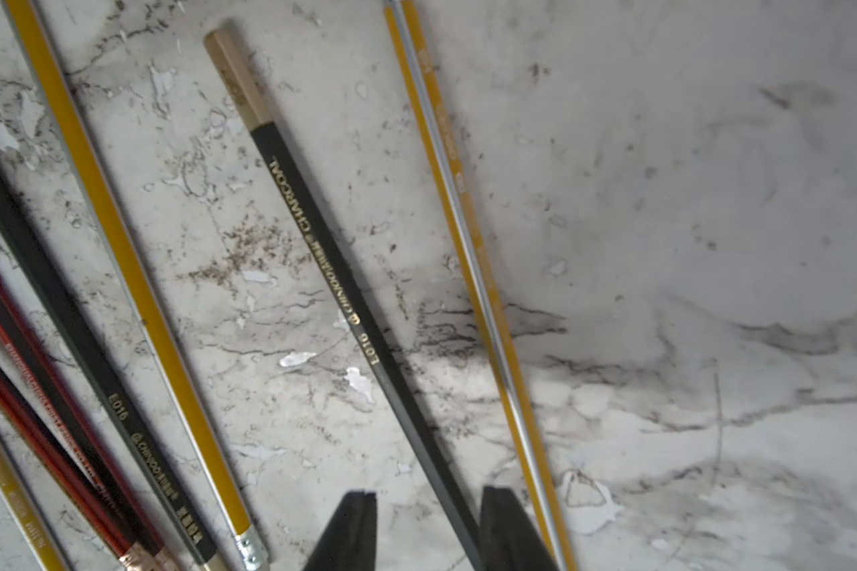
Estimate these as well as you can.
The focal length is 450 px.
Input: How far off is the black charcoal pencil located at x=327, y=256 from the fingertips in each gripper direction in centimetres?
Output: 2.5 centimeters to the left, 3.6 centimeters up and 4.7 centimeters forward to reach the black charcoal pencil located at x=327, y=256.
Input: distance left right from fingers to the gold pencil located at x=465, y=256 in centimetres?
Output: Best guess: 1.2 centimeters to the right.
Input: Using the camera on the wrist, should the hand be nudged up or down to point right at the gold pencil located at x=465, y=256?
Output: Shift up, then it points at the gold pencil located at x=465, y=256.
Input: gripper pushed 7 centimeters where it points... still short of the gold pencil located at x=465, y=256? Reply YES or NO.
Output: NO
